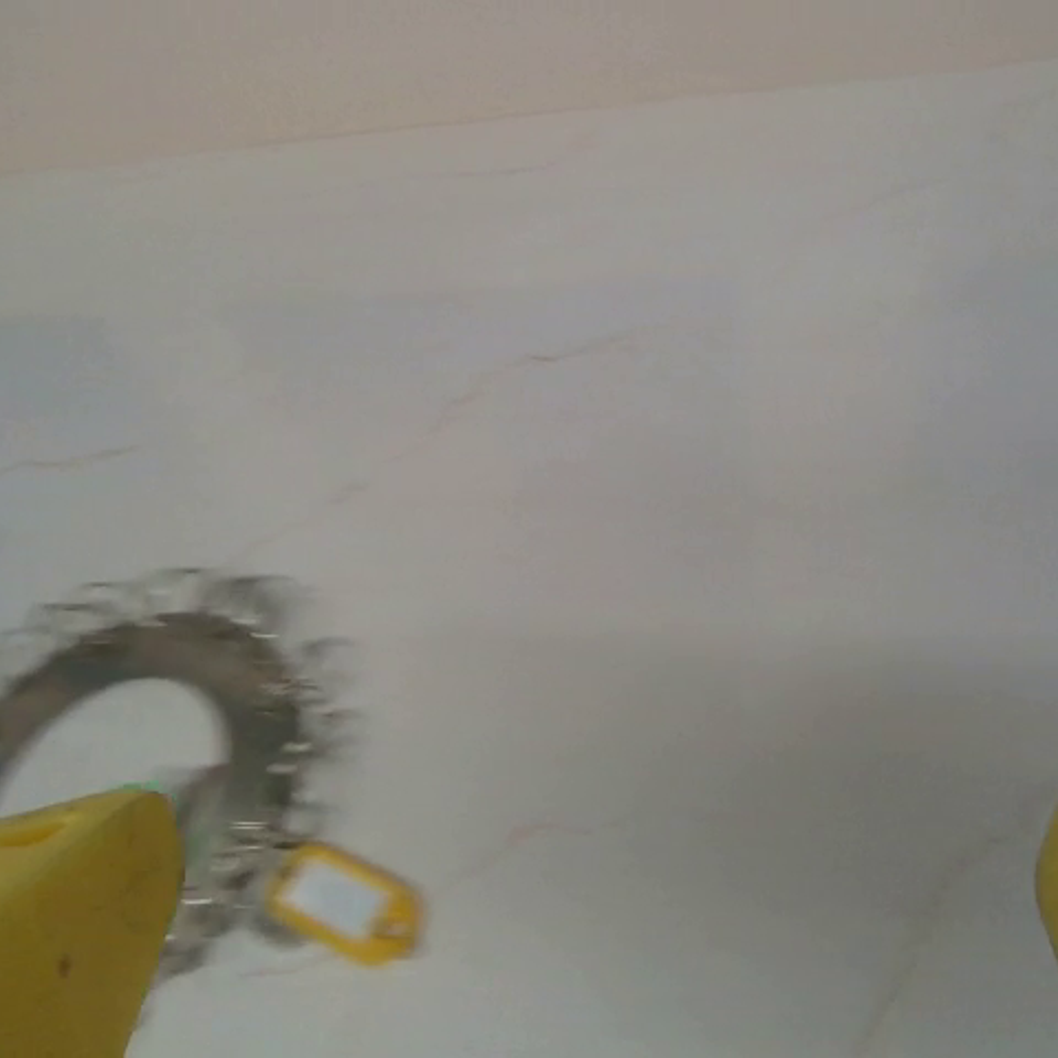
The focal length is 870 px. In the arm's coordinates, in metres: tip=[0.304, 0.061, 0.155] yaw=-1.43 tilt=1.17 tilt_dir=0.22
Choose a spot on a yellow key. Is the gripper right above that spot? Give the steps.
Yellow key: pixel (342, 904)
Spot straight below the gripper: below the image
Gap right in the image ≈ -0.101 m
Gap up in the image ≈ 0.040 m
Image right, in the arm's axes = (cos(yaw), sin(yaw)) = (cos(-1.43), sin(-1.43)) = (0.140, -0.990)
Image up, in the arm's axes = (-sin(yaw), cos(yaw)) = (0.990, 0.140)
Move = gap right × image right + gap up × image up = -0.101 × (0.140, -0.990) + 0.040 × (0.990, 0.140) = (0.025, 0.106) m
New position = tip + move = (0.304, 0.061) + (0.025, 0.106) = (0.329, 0.167) m
Distance to move = √(0.025² + 0.106²) = 0.109 m
Lined up (within 0.02 m)? 0.109 ≥ 0.02, so no
